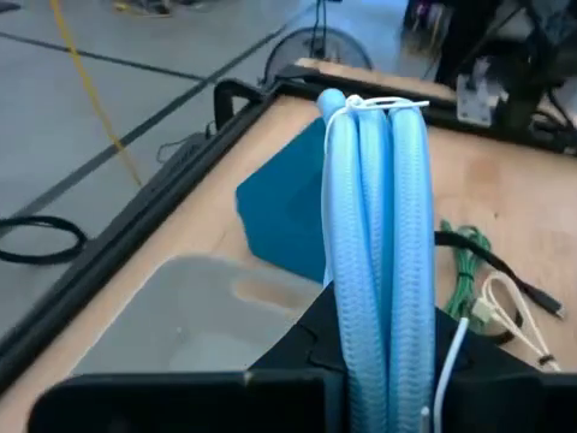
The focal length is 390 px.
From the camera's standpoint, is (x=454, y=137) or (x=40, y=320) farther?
(x=454, y=137)

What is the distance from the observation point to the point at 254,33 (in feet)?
11.542

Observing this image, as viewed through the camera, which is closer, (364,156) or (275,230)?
(364,156)

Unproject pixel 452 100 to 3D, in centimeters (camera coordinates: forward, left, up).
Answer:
(62.8, -27.5, 19.4)

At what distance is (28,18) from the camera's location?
133.50 inches

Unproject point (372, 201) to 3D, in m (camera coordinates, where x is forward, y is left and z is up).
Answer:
(0.073, -0.016, 0.003)

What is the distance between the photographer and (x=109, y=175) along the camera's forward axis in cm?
189.4

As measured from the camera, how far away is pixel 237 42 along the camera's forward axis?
3312 millimetres

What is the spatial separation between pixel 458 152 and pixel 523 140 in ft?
0.368

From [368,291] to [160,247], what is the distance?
1.101 ft

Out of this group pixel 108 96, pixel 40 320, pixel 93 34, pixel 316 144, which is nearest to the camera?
pixel 40 320

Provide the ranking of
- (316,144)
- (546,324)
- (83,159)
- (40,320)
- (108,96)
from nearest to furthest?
(40,320) → (546,324) → (316,144) → (83,159) → (108,96)

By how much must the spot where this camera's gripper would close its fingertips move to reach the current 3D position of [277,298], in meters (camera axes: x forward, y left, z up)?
(0.145, 0.028, -0.033)

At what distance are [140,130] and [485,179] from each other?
2060 mm

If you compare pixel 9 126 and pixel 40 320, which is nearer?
pixel 40 320

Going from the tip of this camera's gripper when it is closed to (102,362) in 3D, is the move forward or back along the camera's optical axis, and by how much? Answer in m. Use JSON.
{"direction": "forward", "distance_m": 0.110}

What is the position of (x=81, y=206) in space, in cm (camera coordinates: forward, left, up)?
(172.7, 86.9, 4.2)

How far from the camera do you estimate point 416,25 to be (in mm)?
3511

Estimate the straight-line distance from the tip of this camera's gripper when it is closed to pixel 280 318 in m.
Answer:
0.160

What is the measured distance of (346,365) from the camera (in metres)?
0.062

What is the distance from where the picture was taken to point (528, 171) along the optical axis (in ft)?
1.648

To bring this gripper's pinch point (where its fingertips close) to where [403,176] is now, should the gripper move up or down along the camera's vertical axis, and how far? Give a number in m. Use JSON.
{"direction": "up", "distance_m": 0.028}

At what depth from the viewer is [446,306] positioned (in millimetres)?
321

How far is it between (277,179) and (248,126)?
190 mm

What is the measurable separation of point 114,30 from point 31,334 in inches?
145.70

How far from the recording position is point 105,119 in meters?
2.167

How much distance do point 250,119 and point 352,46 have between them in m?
1.471
